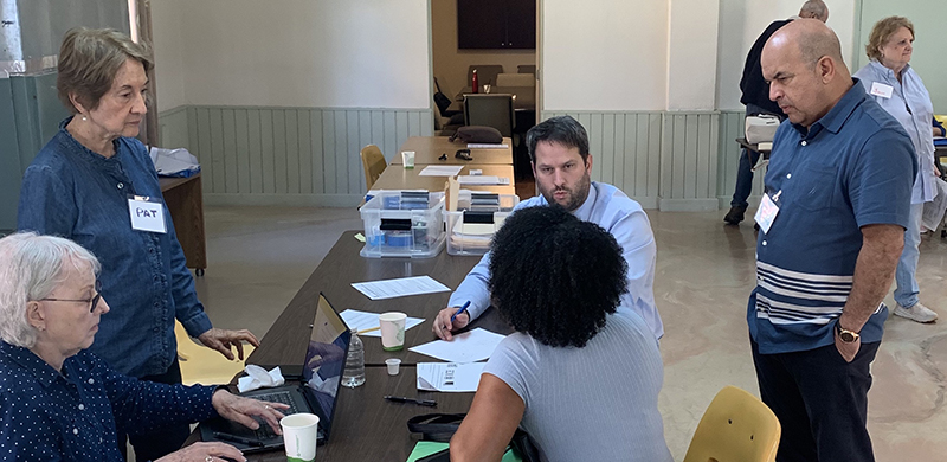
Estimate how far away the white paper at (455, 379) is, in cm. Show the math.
Edges: (416, 377), (480, 377)
Real size across the view ≈ 16.7 cm
Apparent size = 480 - 416 = 64 px
Focal length ≈ 870 px
Depth = focal length * real size / apparent size = 870 * 16.7 / 64 = 227.0 cm
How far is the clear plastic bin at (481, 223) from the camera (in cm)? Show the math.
Edges: (445, 214), (510, 214)
Real size across the view ≈ 26.6 cm
Apparent size = 510 - 445 = 65 px
Depth = focal length * real size / apparent size = 870 * 26.6 / 65 = 356.0 cm
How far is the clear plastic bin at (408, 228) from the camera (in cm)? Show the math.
Edges: (360, 218), (444, 218)
Real size across the view ≈ 34.4 cm
Apparent size = 444 - 360 = 84 px
Depth = focal length * real size / apparent size = 870 * 34.4 / 84 = 356.3 cm
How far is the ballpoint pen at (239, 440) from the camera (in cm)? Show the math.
Edges: (214, 434), (263, 445)
Real size across the view ≈ 11.2 cm
Apparent size = sqrt((263 - 214)^2 + (445 - 434)^2) = 50 px
Depth = focal length * real size / apparent size = 870 * 11.2 / 50 = 194.9 cm
